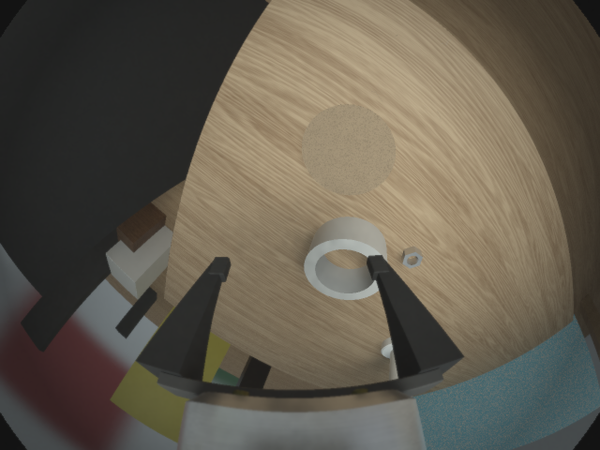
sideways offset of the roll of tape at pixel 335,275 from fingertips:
right 52mm
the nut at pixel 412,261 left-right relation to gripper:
right
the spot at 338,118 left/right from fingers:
right 43mm
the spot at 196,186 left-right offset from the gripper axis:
left 157mm
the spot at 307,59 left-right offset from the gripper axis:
right 11mm
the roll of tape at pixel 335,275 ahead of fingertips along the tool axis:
123mm
